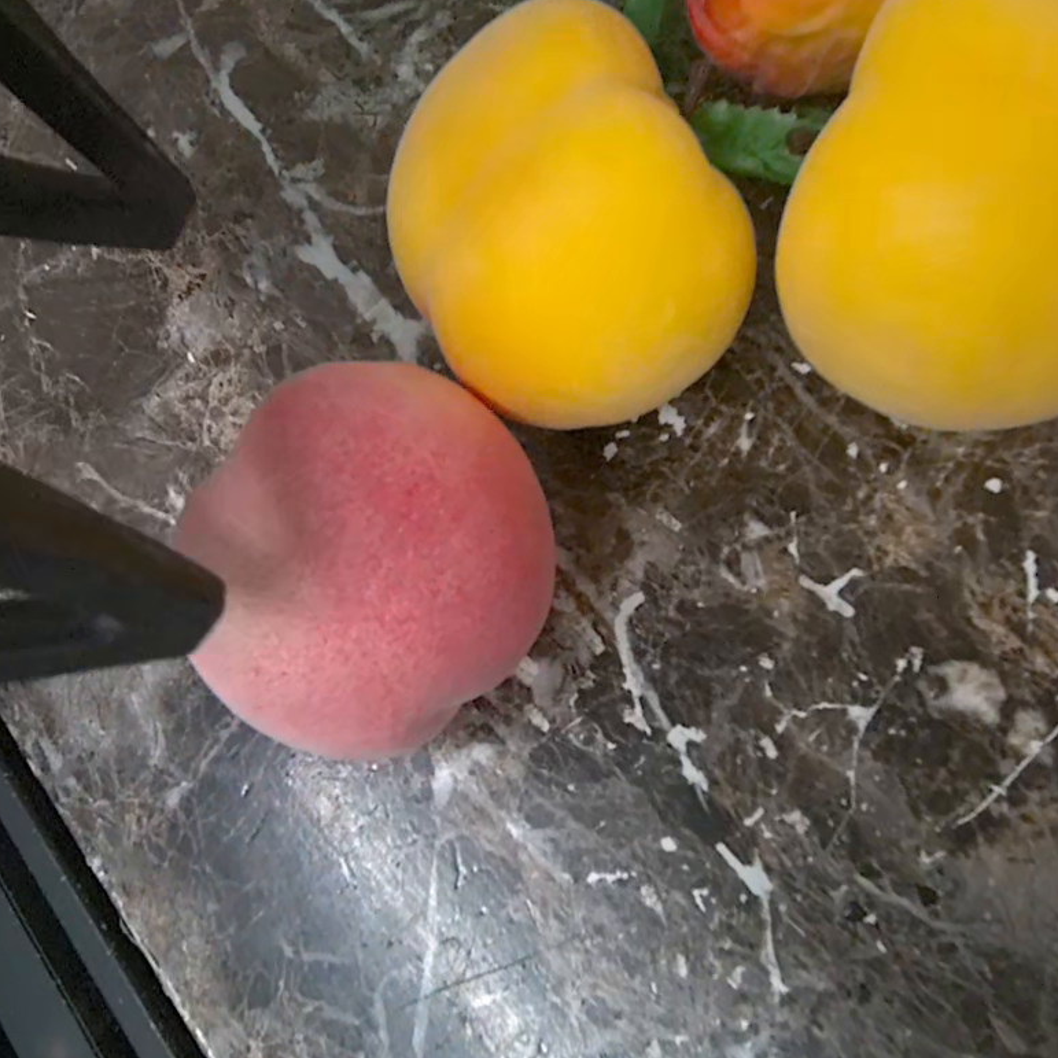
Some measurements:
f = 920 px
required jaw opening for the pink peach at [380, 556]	7cm
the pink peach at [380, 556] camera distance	17cm
